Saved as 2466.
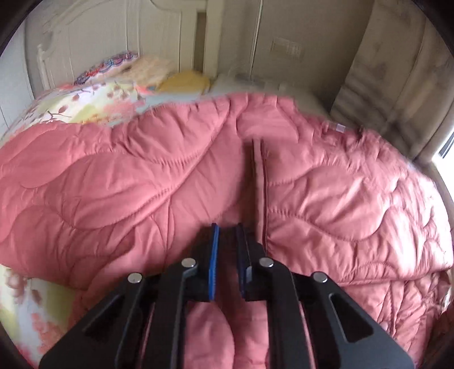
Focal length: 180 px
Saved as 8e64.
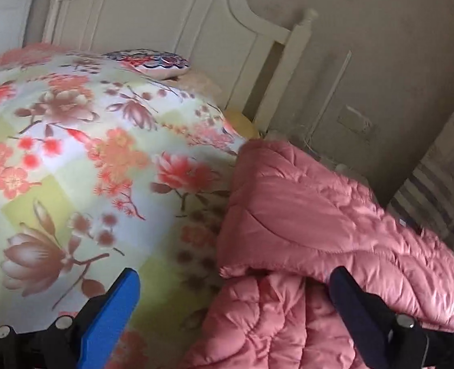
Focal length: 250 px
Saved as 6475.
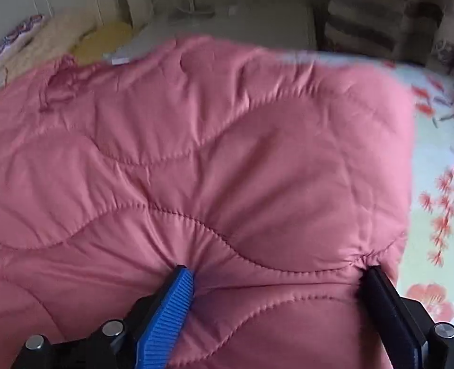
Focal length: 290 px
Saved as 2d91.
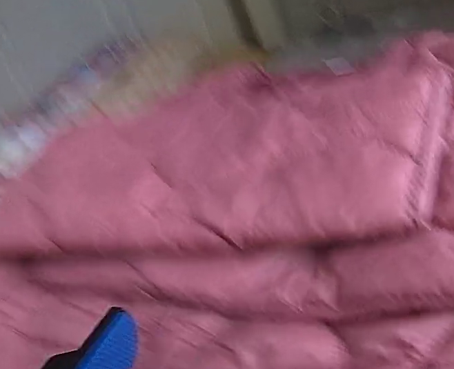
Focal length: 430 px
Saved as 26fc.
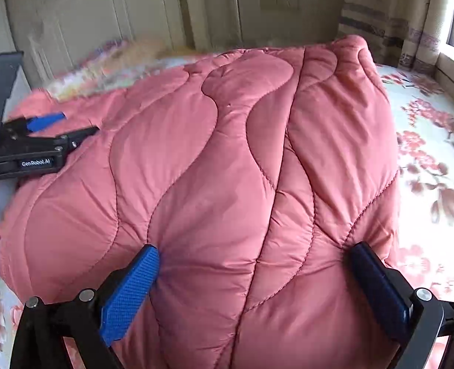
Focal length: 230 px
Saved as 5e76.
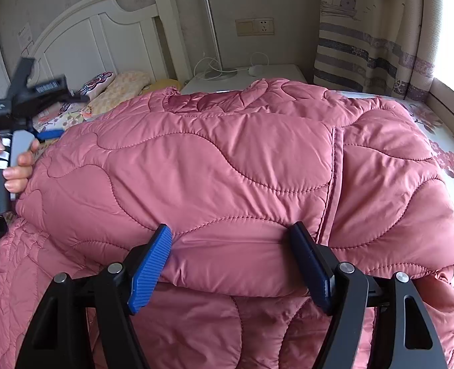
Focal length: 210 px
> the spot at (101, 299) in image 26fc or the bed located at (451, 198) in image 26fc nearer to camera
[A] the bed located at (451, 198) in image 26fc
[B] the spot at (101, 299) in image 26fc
[B] the spot at (101, 299) in image 26fc
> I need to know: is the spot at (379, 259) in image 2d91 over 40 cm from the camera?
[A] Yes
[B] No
[B] No
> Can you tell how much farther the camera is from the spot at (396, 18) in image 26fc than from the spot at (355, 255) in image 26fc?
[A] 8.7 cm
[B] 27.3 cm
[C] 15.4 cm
[B] 27.3 cm
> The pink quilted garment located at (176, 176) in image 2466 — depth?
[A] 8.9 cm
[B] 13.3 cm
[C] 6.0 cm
[B] 13.3 cm
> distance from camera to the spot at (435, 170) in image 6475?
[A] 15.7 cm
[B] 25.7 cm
[A] 15.7 cm
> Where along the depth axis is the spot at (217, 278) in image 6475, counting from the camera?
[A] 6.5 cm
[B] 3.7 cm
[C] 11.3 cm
[C] 11.3 cm
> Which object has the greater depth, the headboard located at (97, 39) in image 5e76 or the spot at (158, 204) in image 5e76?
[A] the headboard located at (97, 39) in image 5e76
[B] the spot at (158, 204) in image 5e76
[A] the headboard located at (97, 39) in image 5e76
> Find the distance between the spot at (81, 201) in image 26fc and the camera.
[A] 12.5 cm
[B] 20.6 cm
[A] 12.5 cm
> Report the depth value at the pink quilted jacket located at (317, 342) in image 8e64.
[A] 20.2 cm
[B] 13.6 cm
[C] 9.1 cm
[B] 13.6 cm
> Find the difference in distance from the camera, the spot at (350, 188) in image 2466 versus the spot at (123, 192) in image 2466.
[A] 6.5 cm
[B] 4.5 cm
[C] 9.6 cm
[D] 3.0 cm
[B] 4.5 cm
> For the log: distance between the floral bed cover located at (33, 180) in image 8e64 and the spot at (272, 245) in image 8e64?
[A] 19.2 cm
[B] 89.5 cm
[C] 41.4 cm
[A] 19.2 cm
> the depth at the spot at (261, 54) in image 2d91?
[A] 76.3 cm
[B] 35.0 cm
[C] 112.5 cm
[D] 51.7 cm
[C] 112.5 cm
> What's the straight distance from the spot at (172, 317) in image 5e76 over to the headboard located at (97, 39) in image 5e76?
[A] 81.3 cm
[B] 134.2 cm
[B] 134.2 cm
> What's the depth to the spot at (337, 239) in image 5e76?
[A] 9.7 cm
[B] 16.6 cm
[A] 9.7 cm
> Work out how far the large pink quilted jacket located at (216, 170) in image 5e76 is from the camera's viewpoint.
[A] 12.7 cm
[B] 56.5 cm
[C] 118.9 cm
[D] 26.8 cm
[A] 12.7 cm
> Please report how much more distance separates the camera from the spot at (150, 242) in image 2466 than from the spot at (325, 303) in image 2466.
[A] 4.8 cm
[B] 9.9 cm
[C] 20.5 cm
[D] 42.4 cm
[A] 4.8 cm
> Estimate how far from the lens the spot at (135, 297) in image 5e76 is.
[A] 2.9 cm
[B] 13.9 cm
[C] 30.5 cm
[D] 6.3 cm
[D] 6.3 cm
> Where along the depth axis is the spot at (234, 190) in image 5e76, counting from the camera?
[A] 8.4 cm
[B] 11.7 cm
[B] 11.7 cm
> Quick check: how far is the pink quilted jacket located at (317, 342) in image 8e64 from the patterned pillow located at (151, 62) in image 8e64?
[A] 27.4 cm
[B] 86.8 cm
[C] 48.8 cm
[B] 86.8 cm
